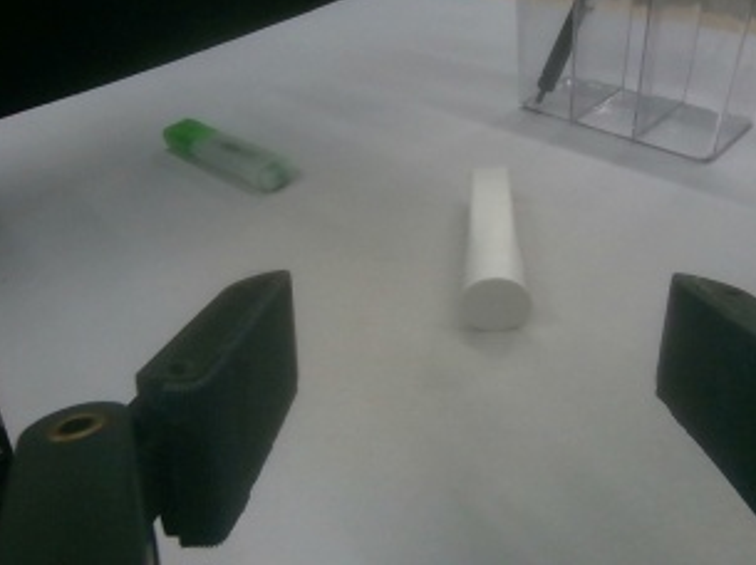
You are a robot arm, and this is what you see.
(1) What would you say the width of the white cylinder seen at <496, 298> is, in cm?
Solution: A gripper closing on the white cylinder seen at <496, 298> needs an opening of about 2.0 cm.
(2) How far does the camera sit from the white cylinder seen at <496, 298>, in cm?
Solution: The white cylinder seen at <496, 298> appears at a camera distance of 20.0 cm.
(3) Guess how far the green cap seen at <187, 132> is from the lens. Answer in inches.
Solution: The green cap seen at <187, 132> is at a depth of 13.9 in.
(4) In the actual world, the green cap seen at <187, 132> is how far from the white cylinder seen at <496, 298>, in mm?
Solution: A straight line from the green cap seen at <187, 132> to the white cylinder seen at <496, 298> would be 259 mm long.
